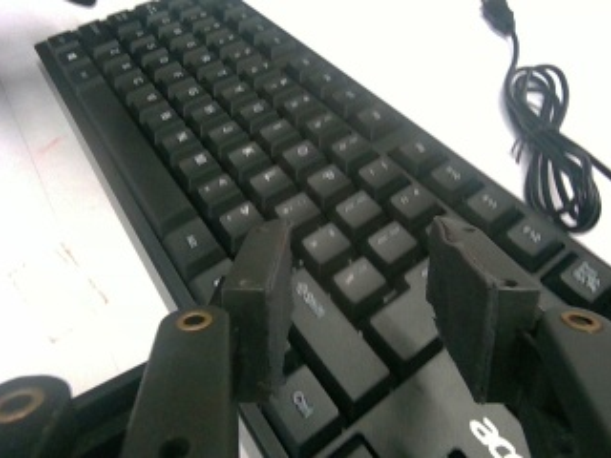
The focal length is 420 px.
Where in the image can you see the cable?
(550, 163)

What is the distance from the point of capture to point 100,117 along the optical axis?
20.7 cm

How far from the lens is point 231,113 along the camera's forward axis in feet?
0.669

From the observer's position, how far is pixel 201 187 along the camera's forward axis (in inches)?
6.70

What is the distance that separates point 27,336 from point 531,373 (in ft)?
0.550

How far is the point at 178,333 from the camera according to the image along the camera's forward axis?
67mm

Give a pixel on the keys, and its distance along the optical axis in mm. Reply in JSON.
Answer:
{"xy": [235, 123], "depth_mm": 193}

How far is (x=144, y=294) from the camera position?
165 mm

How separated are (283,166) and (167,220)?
0.052 m

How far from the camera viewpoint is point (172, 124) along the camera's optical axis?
19.7 centimetres

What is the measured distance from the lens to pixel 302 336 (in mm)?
130

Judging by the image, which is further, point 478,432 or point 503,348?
point 478,432

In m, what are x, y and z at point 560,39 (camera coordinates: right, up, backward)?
(0.168, 0.126, -0.265)

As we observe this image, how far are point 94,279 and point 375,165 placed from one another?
0.404 feet

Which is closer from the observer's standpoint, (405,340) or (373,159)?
(405,340)

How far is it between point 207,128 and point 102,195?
0.059 metres

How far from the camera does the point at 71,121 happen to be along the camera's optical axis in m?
0.236

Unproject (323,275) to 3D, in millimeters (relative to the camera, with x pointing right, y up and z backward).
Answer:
(6, -16, -144)

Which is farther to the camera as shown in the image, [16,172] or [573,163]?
[16,172]
